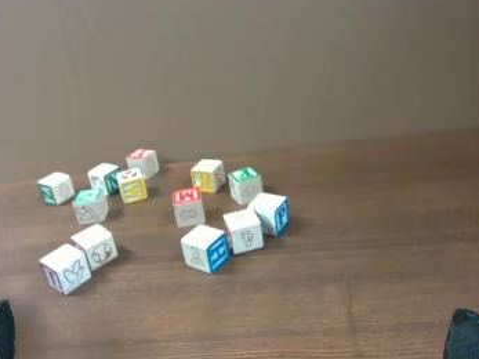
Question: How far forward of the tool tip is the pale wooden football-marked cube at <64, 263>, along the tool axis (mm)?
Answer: 260 millimetres

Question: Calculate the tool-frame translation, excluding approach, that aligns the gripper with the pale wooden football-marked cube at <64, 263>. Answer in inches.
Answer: 6 inches to the left and 7 inches down

